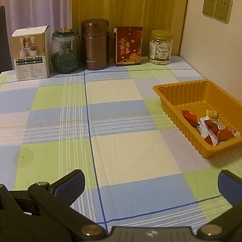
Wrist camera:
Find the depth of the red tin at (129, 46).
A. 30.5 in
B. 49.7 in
A
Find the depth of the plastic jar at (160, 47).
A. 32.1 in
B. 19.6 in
A
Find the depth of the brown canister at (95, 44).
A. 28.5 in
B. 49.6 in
A
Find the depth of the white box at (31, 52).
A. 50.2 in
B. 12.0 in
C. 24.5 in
C
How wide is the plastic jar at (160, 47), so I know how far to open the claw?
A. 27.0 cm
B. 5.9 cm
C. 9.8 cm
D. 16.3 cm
C
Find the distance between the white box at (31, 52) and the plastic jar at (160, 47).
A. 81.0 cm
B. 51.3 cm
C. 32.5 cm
B
